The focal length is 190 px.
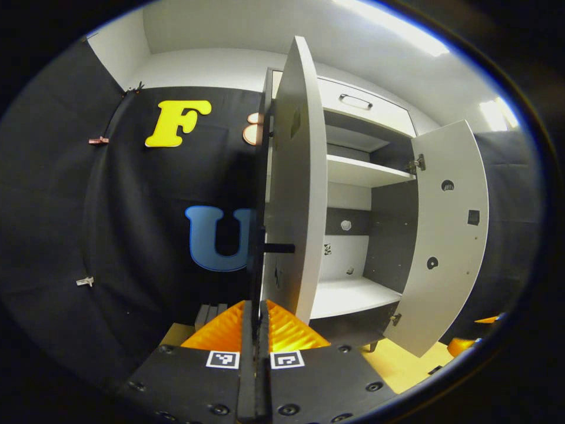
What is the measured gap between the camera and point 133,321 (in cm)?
52.4

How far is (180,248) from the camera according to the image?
0.626 metres

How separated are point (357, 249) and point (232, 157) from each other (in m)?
0.626

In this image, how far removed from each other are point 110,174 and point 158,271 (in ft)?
1.708

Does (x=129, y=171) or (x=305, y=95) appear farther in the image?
(x=129, y=171)

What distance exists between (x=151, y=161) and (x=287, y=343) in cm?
81.1

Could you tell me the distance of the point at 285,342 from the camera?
0.074 meters

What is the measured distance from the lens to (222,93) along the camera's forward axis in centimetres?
68.9

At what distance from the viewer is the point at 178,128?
638mm

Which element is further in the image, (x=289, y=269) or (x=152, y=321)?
(x=152, y=321)

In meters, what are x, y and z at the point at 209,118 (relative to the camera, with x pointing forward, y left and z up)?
(0.672, 0.296, 0.459)

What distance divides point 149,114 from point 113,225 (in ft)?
1.961

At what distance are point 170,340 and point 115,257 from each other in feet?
1.522

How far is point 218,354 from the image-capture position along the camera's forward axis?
0.056m

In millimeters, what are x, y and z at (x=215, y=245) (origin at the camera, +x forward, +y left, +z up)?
(663, 251, -146)

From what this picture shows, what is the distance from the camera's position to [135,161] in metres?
0.579

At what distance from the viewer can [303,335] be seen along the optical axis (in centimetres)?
8.2

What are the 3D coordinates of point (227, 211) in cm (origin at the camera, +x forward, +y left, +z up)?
(67.9, 20.4, 0.4)

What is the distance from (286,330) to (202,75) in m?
1.157

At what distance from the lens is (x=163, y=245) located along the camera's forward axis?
1.991ft

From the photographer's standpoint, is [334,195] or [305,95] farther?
[334,195]
